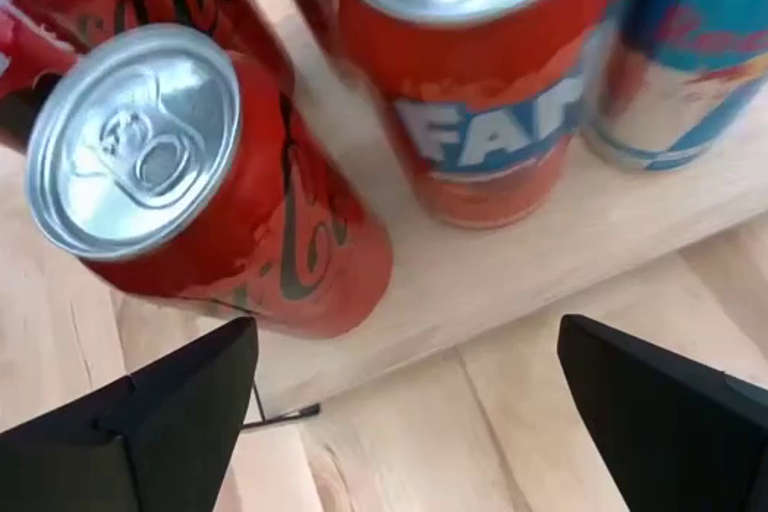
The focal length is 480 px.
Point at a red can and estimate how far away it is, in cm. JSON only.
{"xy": [188, 189], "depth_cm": 9.2}
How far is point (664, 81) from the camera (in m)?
0.139
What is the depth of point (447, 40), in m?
0.095
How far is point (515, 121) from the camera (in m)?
0.115
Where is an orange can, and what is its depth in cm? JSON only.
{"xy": [465, 50], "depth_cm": 9.6}
